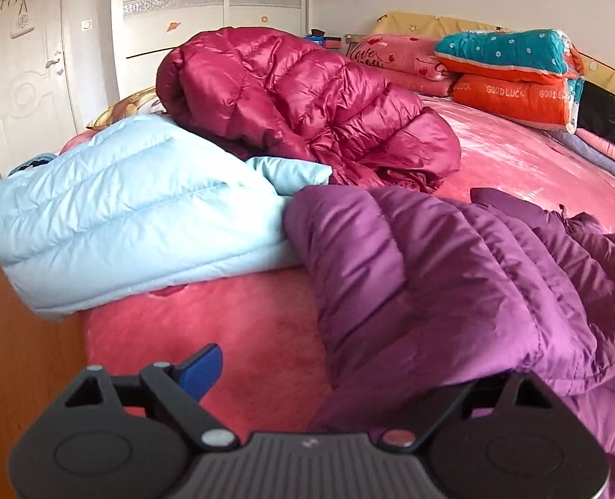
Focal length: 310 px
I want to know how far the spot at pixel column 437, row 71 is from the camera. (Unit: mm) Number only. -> 1163
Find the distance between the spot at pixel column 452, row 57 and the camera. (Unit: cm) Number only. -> 106
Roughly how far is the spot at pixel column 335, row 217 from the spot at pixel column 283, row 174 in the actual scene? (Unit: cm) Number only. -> 6
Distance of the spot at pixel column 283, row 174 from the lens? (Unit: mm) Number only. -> 223
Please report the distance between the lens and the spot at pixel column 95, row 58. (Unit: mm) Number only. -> 1433
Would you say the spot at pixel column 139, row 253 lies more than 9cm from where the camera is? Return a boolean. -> true
